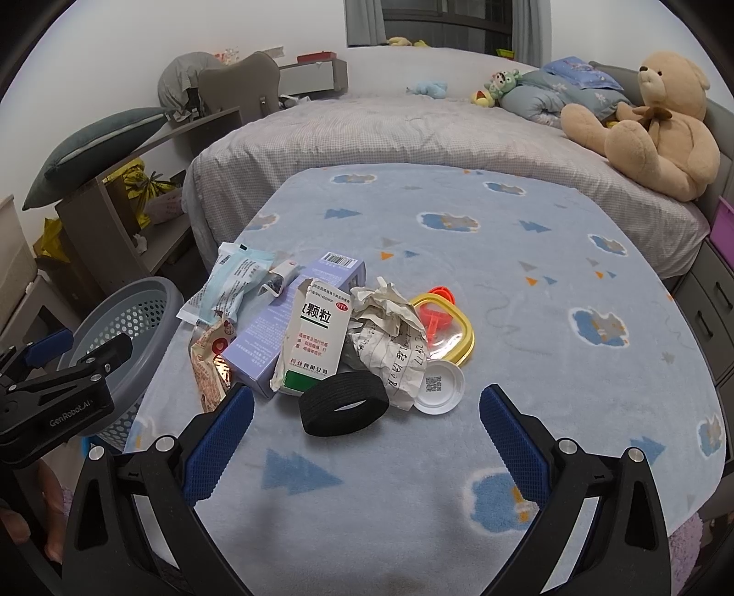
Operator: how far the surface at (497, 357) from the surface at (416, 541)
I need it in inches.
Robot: 6.3
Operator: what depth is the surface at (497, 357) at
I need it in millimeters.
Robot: 221
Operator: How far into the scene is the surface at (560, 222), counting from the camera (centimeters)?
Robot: 38.2
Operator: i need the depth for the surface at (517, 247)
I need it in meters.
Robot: 0.330
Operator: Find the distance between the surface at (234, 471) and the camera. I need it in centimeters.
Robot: 16.3
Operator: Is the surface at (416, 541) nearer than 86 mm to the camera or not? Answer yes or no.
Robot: No.
